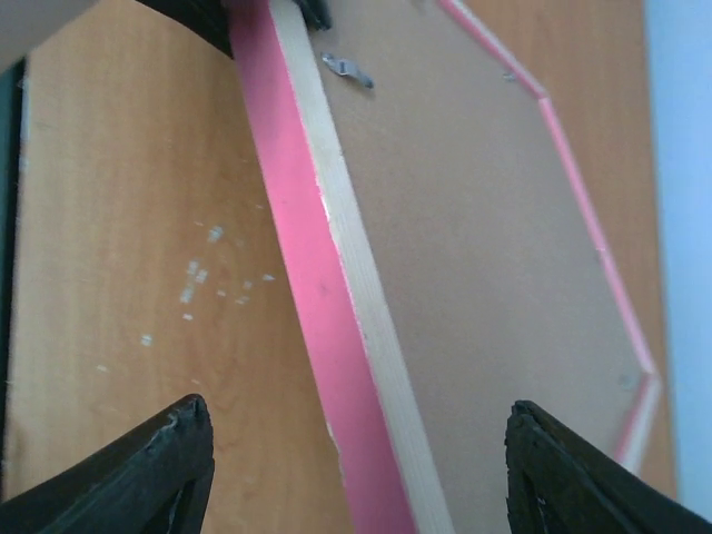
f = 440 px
Guess how far point x=188, y=431 is from the lens.
A: 3.3 inches
B: 6.2 inches
Answer: A
Guess how far point x=686, y=43 is from the lens.
A: 33.6 inches
B: 23.4 inches
Answer: B
Guess how far point x=660, y=42 is from the lens.
A: 12.0 inches
B: 5.8 inches
C: 24.6 inches
Answer: C
Guess how far point x=621, y=155 is from the lens.
A: 4.3 inches
B: 12.8 inches
C: 22.1 inches
D: 7.4 inches
Answer: C
Guess how far point x=709, y=218 is from the lens.
A: 14.4 inches
B: 9.4 inches
C: 22.2 inches
Answer: C
